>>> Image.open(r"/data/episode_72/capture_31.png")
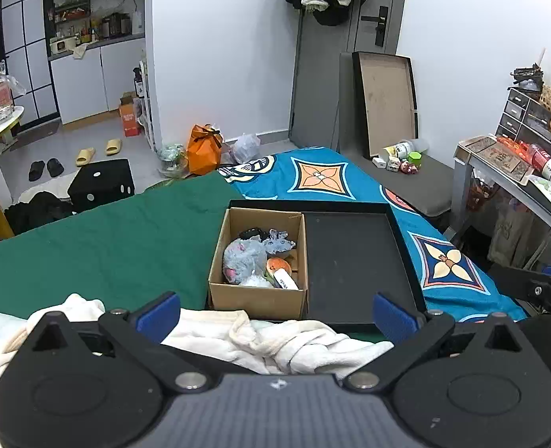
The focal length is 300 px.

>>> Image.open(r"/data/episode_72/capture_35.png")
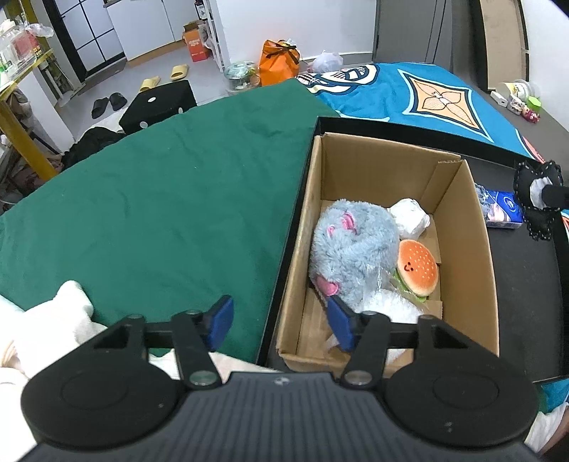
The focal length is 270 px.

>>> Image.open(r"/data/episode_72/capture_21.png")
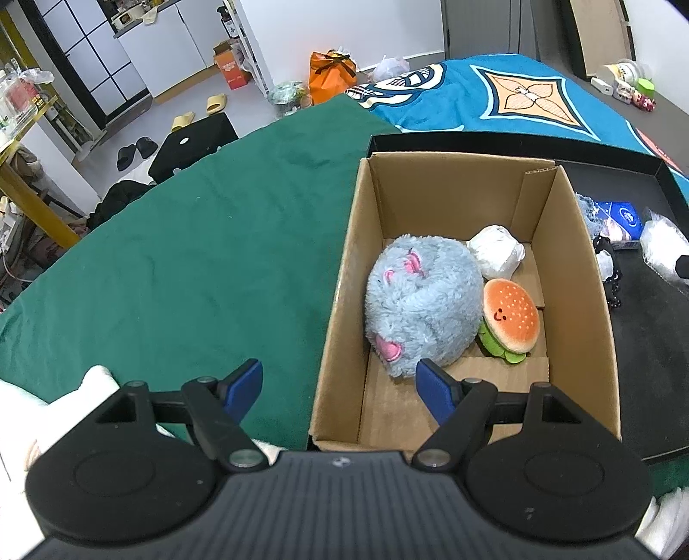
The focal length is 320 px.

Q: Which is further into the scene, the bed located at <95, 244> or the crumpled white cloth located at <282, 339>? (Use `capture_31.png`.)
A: the bed
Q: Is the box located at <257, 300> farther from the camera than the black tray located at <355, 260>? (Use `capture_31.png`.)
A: no
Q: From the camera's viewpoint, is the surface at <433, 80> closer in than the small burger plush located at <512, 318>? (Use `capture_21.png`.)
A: no
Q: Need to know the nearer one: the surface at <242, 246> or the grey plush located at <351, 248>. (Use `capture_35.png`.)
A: the grey plush located at <351, 248>
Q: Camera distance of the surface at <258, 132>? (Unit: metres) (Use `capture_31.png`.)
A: 1.919m
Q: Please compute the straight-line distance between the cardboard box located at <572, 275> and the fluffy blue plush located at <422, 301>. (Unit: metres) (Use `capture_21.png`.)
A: 0.106m
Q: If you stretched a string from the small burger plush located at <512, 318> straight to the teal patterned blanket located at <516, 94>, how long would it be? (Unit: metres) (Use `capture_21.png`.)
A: 0.406m
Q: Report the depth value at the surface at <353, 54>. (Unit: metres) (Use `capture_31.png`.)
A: 0.905m
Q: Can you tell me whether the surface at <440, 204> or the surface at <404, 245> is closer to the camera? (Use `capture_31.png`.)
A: the surface at <404, 245>
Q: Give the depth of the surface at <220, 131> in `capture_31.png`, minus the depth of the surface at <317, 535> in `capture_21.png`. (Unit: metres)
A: 1.713m
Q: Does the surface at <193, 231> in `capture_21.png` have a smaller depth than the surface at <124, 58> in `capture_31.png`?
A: yes
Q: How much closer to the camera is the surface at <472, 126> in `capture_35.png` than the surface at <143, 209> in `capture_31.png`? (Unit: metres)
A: 0.349m
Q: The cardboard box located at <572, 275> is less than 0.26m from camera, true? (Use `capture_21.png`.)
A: yes
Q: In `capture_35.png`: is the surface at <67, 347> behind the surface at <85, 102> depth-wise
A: no
